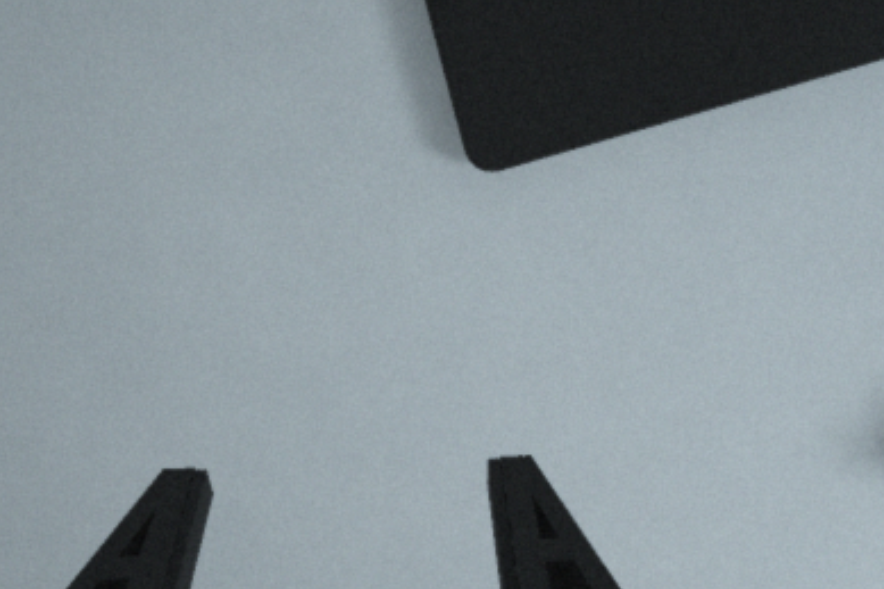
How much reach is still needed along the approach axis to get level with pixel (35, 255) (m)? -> I'd say 0.181 meters.
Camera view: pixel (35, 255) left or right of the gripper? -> Left, as far as I can tell.
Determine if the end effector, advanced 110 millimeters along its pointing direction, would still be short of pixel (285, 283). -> yep
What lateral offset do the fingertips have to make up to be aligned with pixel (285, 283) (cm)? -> Just about 4.0 centimeters left.
